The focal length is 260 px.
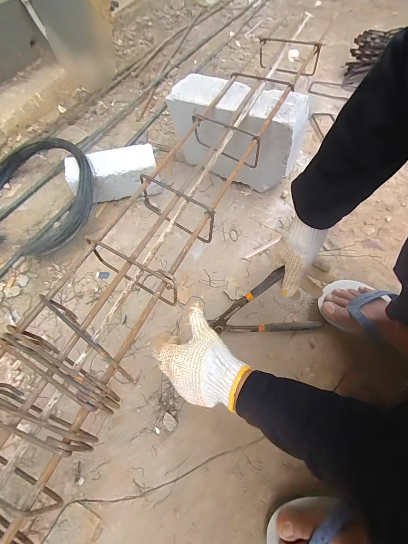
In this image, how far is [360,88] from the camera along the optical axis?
0.882 feet

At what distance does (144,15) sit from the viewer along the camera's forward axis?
106.2cm

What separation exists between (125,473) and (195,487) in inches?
4.25

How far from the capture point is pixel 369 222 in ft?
2.038

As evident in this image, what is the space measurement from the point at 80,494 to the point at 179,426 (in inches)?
6.48

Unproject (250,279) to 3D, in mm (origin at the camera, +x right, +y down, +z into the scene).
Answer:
(100, 16, 559)

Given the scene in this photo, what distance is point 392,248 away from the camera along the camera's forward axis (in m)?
0.584

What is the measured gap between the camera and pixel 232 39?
101.5 centimetres

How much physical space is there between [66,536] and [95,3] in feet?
4.618

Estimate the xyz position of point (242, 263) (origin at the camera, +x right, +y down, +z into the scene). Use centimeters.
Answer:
(8.4, -1.9, 57.6)

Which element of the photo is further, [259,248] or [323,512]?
[259,248]

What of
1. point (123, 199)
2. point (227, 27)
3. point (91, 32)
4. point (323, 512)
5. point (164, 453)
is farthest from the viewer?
point (227, 27)

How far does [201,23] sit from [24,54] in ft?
2.242

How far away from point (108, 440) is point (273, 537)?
0.887 feet

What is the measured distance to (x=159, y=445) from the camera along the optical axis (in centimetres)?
42.2

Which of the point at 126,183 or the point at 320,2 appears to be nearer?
the point at 126,183

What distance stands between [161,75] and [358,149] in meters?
0.855

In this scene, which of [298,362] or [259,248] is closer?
[298,362]

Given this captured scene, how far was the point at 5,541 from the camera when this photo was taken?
21.5 cm

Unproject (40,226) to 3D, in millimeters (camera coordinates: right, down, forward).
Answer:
(-377, -104, 604)

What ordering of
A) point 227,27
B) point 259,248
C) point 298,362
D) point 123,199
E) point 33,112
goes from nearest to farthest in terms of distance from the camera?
1. point 298,362
2. point 259,248
3. point 123,199
4. point 33,112
5. point 227,27

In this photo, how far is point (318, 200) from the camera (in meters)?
0.349

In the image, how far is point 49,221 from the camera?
2.011 ft
